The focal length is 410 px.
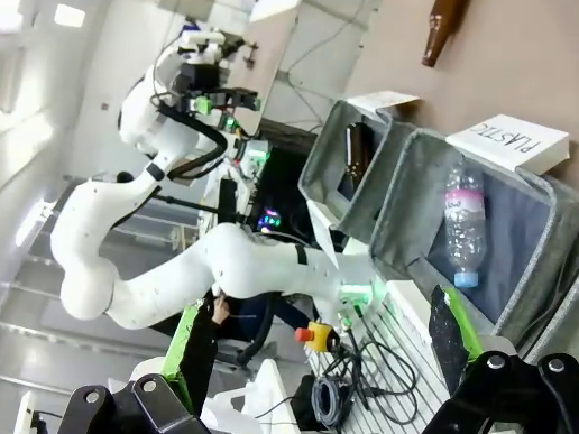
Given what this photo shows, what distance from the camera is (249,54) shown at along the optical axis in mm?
2407

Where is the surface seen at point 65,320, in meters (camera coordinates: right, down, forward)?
(-1.954, 0.900, 3.138)

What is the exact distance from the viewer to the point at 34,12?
2512 millimetres

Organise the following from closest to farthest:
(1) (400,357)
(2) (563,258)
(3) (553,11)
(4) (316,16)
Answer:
1. (2) (563,258)
2. (3) (553,11)
3. (1) (400,357)
4. (4) (316,16)

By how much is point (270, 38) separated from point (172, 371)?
2154 mm

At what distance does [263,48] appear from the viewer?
7.017 ft

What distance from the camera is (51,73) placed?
3349mm

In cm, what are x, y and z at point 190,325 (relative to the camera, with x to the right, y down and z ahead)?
(-3.3, 3.6, 13.0)

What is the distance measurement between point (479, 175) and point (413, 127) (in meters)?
0.163

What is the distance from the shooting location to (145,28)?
4.678 m

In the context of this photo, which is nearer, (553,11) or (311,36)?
(553,11)

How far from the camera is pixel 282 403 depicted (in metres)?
1.022

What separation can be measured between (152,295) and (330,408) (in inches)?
20.93

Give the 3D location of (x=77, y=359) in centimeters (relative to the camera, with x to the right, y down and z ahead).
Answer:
(-170.4, 114.4, 286.4)

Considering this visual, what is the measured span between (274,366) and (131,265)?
3.574 metres

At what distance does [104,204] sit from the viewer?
0.784m

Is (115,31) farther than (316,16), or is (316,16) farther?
(115,31)

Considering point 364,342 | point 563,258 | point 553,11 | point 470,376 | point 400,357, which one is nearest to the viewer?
point 470,376

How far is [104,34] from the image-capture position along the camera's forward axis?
4.554 meters

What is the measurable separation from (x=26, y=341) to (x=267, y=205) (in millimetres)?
2316

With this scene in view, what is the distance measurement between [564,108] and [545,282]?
0.231 meters

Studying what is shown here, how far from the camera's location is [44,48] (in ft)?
9.778

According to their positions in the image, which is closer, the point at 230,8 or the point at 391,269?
the point at 391,269
